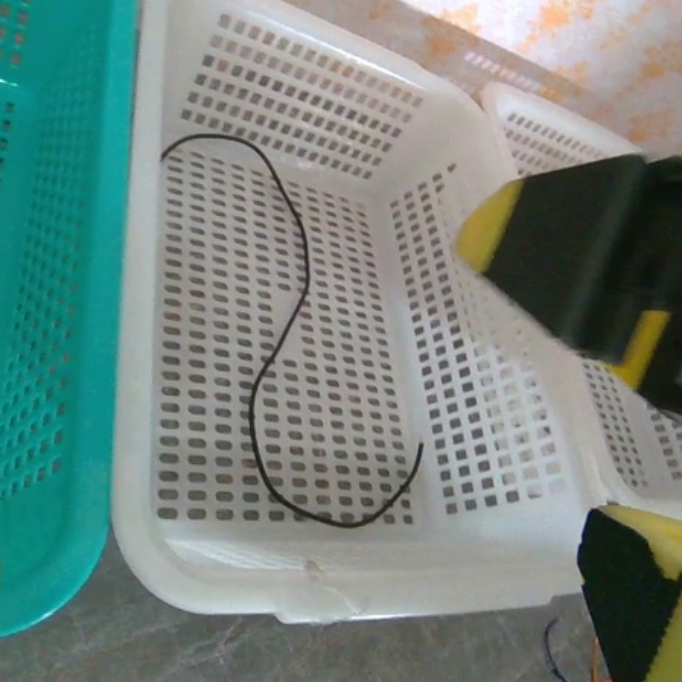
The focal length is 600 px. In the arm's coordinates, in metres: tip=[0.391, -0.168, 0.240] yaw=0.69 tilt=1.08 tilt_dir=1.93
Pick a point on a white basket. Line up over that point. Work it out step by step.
White basket: pixel (407, 353)
Where the gripper would land: (27, 626)
Gap right in the picture ≈ 0.223 m
Gap up in the picture ≈ 0.180 m
Picture right, in the arm's axes = (cos(yaw), sin(yaw)) = (cos(0.69), sin(0.69)) = (0.771, 0.637)
Picture up, in the arm's axes = (-sin(yaw), cos(yaw)) = (-0.637, 0.771)
Move = gap right × picture right + gap up × picture up = 0.223 × (0.771, 0.637) + 0.180 × (-0.637, 0.771) = (0.057, 0.281) m
Goal = tip + move = (0.391, -0.168) + (0.057, 0.281) = (0.448, 0.113) m
Distance to move = √(0.057² + 0.281²) = 0.287 m
Already lined up (within 0.02 m)? 0.287 ≥ 0.02, so no
